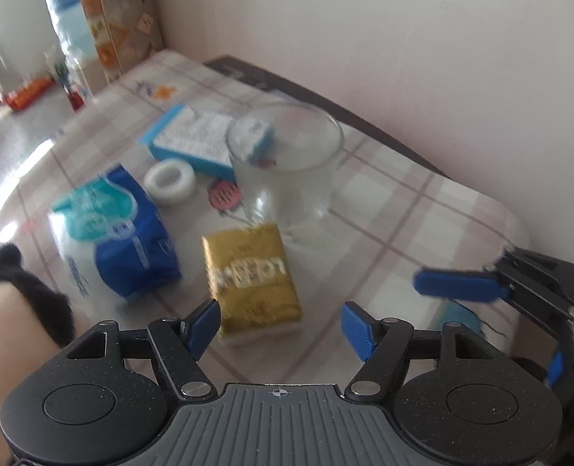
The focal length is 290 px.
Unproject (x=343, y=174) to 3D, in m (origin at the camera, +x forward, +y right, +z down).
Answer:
(0.250, 0.051, -0.052)

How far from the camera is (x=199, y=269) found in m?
0.200

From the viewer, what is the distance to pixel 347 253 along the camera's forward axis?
206mm

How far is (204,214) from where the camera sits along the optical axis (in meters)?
0.226

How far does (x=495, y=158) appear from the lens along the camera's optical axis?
1.076 ft

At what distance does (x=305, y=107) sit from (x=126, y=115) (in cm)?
25.6

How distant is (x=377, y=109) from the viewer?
432mm

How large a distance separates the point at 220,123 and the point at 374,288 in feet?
0.678

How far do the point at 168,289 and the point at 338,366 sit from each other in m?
0.128

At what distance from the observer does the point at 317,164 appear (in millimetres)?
158

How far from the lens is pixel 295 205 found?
190mm

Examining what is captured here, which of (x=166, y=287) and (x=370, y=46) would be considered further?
(x=370, y=46)

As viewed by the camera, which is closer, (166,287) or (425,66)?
(166,287)

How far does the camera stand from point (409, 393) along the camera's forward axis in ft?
0.180

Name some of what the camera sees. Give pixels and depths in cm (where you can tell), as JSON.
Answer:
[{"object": "clear glass", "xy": [286, 163]}, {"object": "white tape ring", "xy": [170, 175]}, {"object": "pink disc", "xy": [222, 193], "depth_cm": 23.9}, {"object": "gold tissue pack", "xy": [251, 279]}]

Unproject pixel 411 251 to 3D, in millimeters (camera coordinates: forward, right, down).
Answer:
(202, 94, 13)

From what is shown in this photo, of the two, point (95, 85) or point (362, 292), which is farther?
point (95, 85)

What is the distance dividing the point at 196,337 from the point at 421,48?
1.373ft
